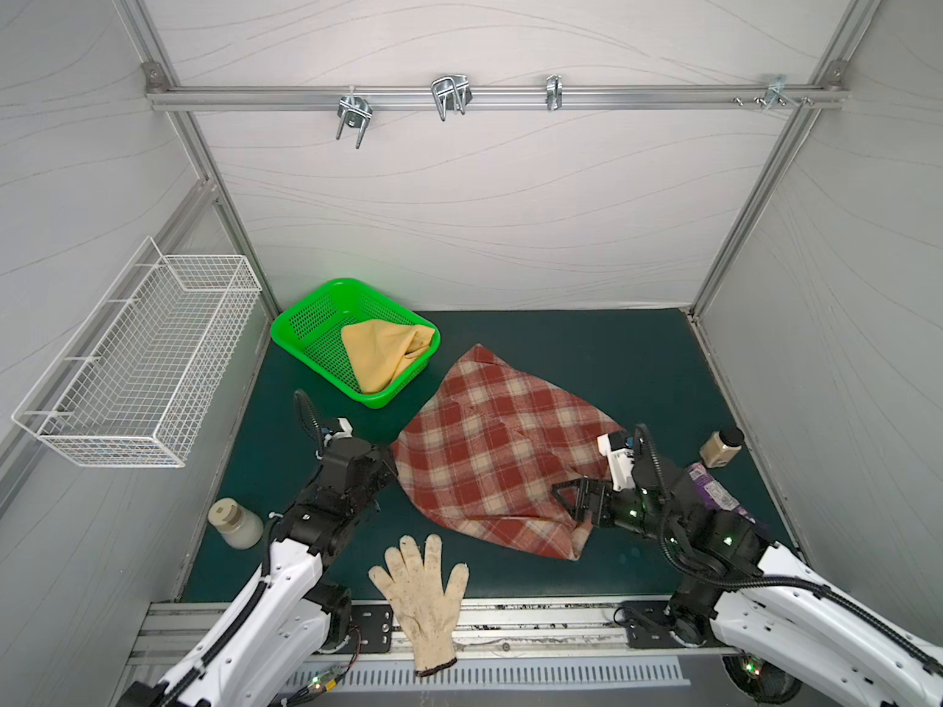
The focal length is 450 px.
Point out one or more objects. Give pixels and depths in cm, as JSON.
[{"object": "white knit work glove", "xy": [426, 606], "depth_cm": 76.8}, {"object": "green plastic basket", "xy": [312, 330], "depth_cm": 117.6}, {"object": "white wire basket", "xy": [133, 382], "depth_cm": 69.6}, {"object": "yellow tan skirt", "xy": [382, 347], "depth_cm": 107.5}, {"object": "small beige bottle left side", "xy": [229, 518], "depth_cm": 76.4}]
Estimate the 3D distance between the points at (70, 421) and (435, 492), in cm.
58.7
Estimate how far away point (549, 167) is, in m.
0.961
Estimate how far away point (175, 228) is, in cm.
82.5
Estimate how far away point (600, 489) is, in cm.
66.7
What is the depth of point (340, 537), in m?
0.582
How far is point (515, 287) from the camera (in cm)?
122.2
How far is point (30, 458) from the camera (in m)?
0.540
